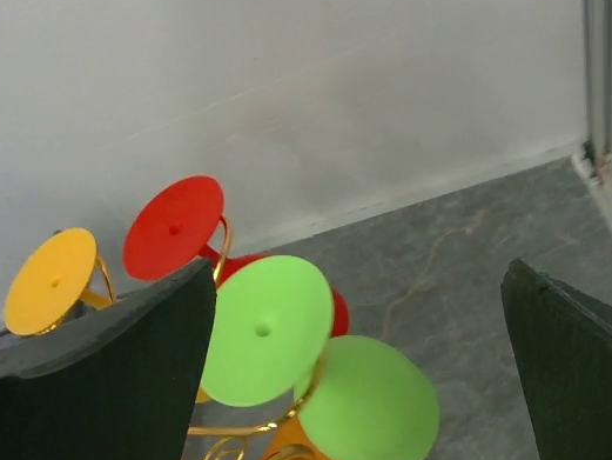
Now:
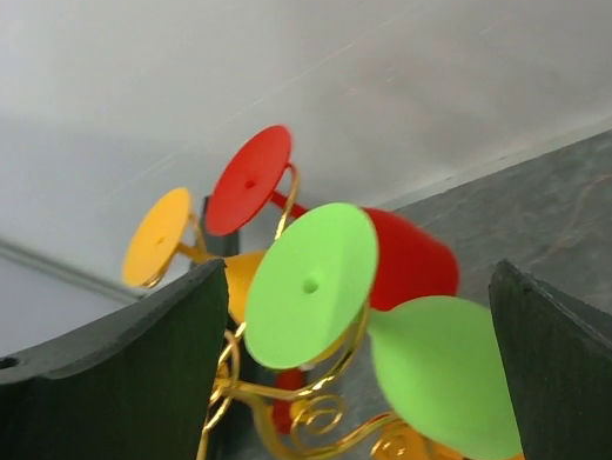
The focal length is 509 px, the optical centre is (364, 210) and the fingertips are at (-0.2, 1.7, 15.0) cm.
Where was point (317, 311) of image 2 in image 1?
[275, 352]
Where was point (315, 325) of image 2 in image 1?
[274, 365]
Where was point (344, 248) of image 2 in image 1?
[302, 296]
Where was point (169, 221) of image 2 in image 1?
[67, 263]
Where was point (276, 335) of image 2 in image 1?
[231, 375]
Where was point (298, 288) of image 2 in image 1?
[251, 332]
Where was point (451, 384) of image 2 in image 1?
[365, 412]
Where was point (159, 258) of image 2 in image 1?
[59, 302]
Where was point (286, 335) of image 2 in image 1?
[242, 375]
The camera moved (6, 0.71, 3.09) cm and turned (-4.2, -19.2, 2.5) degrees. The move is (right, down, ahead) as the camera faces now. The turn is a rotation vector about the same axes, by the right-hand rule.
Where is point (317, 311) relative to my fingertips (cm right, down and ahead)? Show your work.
Same point in image 1: (275, 352)
Lens distortion: small
Without the rotation = (275, 352) rotated by (4.2, 19.2, -2.5) degrees = (453, 312)
Disparity in x = 453 − 317 = 136 px
Pixels from centre = 453 − 364 = 89 px
Depth = (focal length × move right − pixels from centre × move ahead) ÷ disparity = (509 × 6 − 89 × 3.09) ÷ 136 = (3054 − 275.01) ÷ 136 = 2778.99 ÷ 136 = 20.4 cm
Right of the camera = (x − centre x) × depth ÷ focal length = (317 − 364) × 20.4 ÷ 509 = -1.9 cm
Down from the camera = (y − centre y) × depth ÷ focal length = (311 − 210) × 20.4 ÷ 509 = 4.0 cm
Offset = (right, down, depth) − fingertips = (-1.9, 4.0, 20.4) − (-0.2, 1.7, 15.0) = (-1.7, 2.3, 5.4) cm
Is that point where the fingertips would close? no
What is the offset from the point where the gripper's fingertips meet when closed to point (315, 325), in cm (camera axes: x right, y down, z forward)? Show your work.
Same point in image 1: (274, 365)
Lens distortion: small
Without the rotation = (274, 365) rotated by (4.2, 19.2, -2.5) degrees = (452, 325)
Disparity in x = 452 − 315 = 137 px
Pixels from centre = 452 − 364 = 88 px
Depth = (focal length × move right − pixels from centre × move ahead) ÷ disparity = (509 × 6 − 88 × 3.09) ÷ 137 = (3054 − 271.92) ÷ 137 = 2782.08 ÷ 137 = 20.3 cm
Right of the camera = (x − centre x) × depth ÷ focal length = (315 − 364) × 20.3 ÷ 509 = -2.0 cm
Down from the camera = (y − centre y) × depth ÷ focal length = (325 − 210) × 20.3 ÷ 509 = 4.6 cm
Offset = (right, down, depth) − fingertips = (-2.0, 4.6, 20.3) − (-0.2, 1.7, 15.0) = (-1.8, 2.9, 5.3) cm
Is that point where the fingertips would close? no
